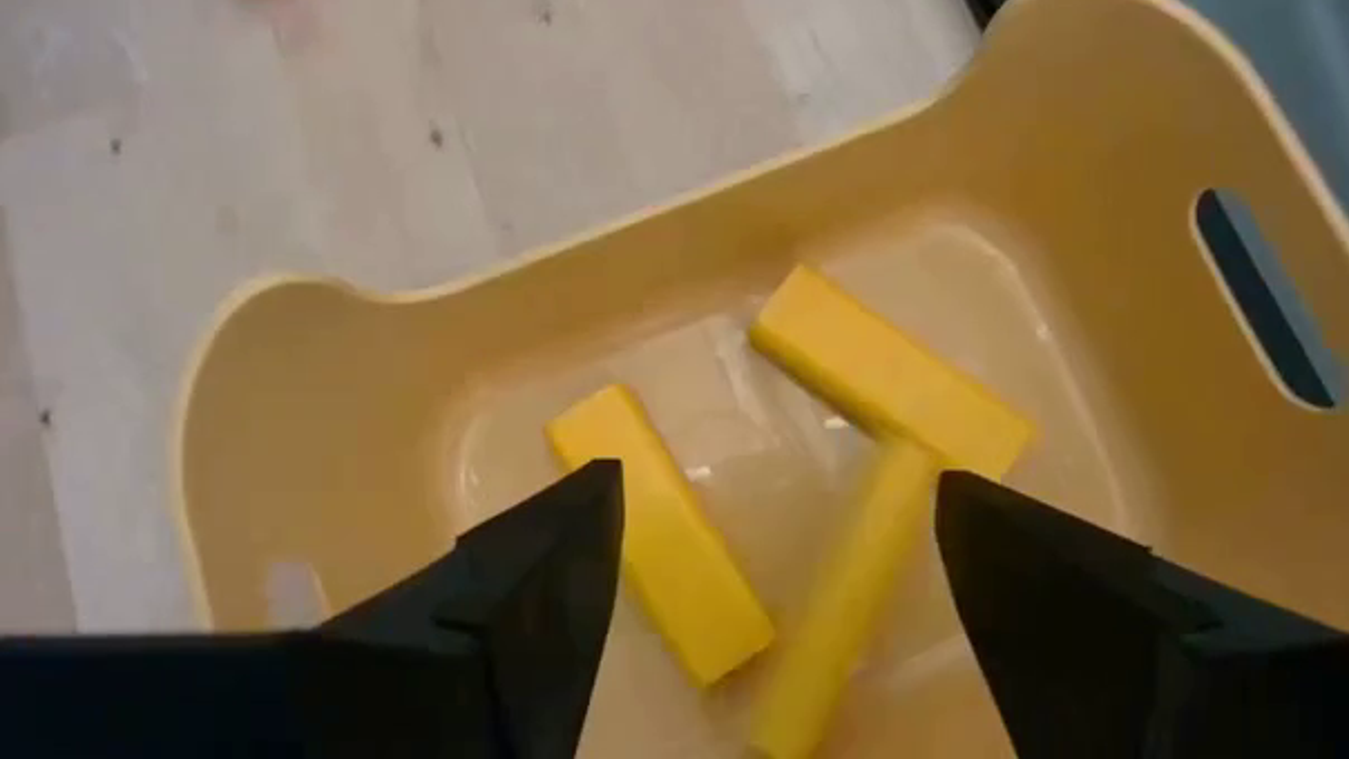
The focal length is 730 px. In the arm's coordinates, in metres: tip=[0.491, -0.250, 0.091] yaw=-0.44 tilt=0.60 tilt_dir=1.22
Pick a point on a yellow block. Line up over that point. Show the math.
Yellow block: pixel (697, 594)
Where the gripper would land: (777, 510)
Offset right in the picture ≈ -0.020 m
Offset up in the picture ≈ -0.021 m
Picture right, in the arm's axes = (cos(yaw), sin(yaw)) = (cos(-0.44), sin(-0.44)) = (0.905, -0.426)
Picture up, in the arm's axes = (-sin(yaw), cos(yaw)) = (0.426, 0.905)
Move = offset right × picture right + offset up × picture up = -0.020 × (0.905, -0.426) + (-0.021) × (0.426, 0.905) = (-0.027, -0.010) m
Target = tip + move = (0.491, -0.250) + (-0.027, -0.010) = (0.464, -0.260) m
Length of the move = √((-0.027)² + (-0.010)²) = 0.029 m
Lined up before moving (within 0.02 m)? 0.029 ≥ 0.02, so no
